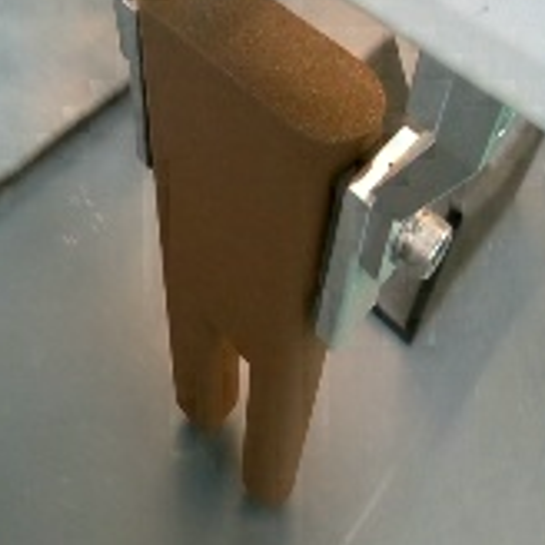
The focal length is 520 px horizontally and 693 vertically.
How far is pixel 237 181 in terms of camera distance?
130mm

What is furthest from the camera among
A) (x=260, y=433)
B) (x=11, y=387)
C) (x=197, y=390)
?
(x=11, y=387)

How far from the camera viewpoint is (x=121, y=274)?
0.288 m

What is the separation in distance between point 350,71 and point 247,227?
0.038 m

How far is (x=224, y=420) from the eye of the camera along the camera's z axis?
0.766ft

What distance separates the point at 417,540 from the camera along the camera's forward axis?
23.2 cm

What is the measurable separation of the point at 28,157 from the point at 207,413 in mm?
182

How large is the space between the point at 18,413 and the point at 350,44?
0.306m

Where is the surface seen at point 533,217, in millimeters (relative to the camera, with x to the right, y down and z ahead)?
(157, -24, 336)

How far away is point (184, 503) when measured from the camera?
0.749ft

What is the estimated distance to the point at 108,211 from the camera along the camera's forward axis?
12.19 inches

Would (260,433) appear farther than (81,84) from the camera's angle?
No

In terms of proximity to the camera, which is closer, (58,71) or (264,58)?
(264,58)

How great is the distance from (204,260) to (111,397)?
0.119m

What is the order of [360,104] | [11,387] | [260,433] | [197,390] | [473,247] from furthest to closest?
[473,247], [11,387], [197,390], [260,433], [360,104]

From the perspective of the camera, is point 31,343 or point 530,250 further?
point 530,250

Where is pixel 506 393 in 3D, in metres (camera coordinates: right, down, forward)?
(0.117, 0.046, 0.273)

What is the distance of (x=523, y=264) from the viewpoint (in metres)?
0.317

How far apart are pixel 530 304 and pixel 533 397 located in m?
0.046

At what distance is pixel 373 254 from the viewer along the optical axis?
4.38 inches

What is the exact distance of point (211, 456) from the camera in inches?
9.47

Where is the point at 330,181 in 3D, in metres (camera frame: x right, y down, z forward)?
(0.012, -0.014, 0.113)

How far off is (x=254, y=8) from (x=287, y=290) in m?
0.052
